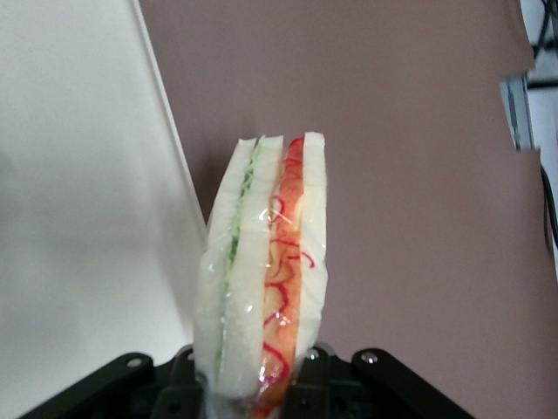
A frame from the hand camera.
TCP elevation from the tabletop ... 10.9 centimeters.
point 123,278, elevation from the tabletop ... 0.0 centimeters.
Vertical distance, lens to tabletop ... 25.9 centimeters.
